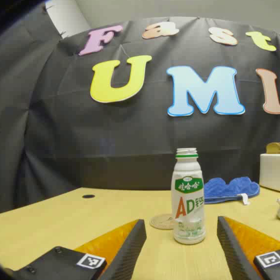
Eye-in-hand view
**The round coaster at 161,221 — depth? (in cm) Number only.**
33.9

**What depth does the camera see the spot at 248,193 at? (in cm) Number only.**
40.3

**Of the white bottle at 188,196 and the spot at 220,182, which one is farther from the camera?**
spot at 220,182

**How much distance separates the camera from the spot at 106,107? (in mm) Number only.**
744

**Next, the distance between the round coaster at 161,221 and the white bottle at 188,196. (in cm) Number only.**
17.4

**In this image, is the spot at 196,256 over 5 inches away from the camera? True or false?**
true

